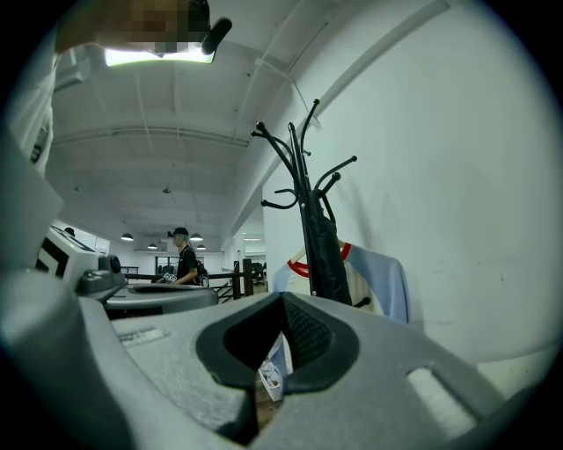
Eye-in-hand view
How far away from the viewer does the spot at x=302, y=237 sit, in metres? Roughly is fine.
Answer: The range from the camera to the spot at x=302, y=237 is 0.9 m.
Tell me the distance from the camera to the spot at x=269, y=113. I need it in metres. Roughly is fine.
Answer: The spot at x=269, y=113 has a depth from the camera of 1.6 m.
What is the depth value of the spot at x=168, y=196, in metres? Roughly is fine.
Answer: The spot at x=168, y=196 appears at a camera distance of 3.5 m.
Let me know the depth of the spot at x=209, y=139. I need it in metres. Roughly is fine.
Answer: Measured from the camera, the spot at x=209, y=139 is 2.2 m away.
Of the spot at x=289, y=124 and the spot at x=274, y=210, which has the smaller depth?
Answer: Out of the spot at x=289, y=124 and the spot at x=274, y=210, closest to the camera is the spot at x=289, y=124.
